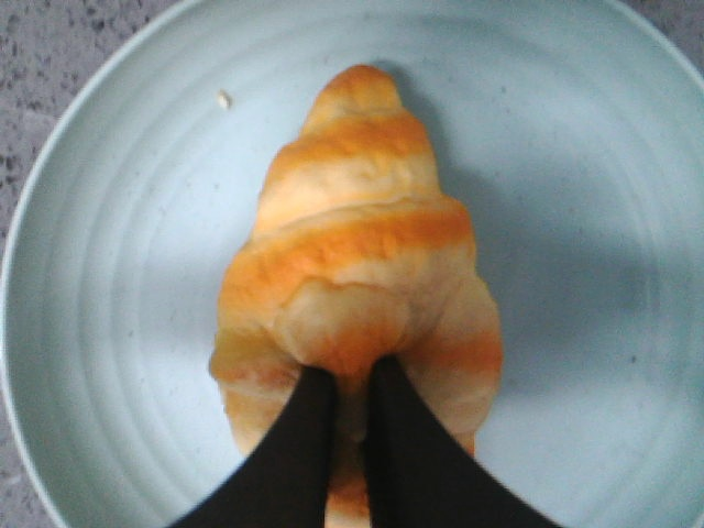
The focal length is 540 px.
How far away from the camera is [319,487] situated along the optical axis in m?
0.07

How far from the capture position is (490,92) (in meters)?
0.16

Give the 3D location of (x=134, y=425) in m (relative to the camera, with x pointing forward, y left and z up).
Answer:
(0.157, 0.064, -0.050)

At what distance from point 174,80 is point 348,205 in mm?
57

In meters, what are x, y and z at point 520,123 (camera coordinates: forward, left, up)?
(0.158, -0.048, 0.038)

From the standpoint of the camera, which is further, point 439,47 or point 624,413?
point 624,413

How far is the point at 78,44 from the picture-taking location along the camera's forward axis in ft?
0.49

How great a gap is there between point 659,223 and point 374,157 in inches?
3.68

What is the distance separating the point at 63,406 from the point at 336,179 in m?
0.10

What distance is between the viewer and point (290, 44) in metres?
0.14

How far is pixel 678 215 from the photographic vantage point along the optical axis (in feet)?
0.51

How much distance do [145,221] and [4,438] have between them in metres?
0.08

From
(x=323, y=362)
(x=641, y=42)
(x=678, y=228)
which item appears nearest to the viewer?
(x=323, y=362)

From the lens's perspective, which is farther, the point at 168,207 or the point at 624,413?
the point at 624,413

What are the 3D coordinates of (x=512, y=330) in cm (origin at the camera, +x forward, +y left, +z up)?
(16.6, -4.8, -2.4)

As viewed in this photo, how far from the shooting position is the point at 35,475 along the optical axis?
13.7cm

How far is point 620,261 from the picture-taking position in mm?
165

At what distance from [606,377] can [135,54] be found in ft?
0.53

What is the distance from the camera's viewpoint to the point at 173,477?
6.32 inches

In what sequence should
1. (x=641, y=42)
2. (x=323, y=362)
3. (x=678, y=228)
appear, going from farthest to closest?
(x=678, y=228) → (x=641, y=42) → (x=323, y=362)

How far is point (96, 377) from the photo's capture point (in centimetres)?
15.1

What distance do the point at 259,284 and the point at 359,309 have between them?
24 millimetres
